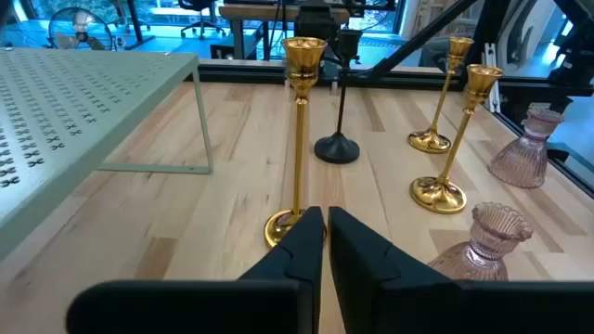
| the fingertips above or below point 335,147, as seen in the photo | Below. |
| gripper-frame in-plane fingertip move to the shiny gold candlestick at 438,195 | Right by 0.162 m, down by 0.100 m. |
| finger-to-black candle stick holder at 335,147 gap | 0.348 m. |
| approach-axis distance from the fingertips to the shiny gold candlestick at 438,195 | 0.242 m. |
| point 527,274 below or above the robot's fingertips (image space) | Below. |
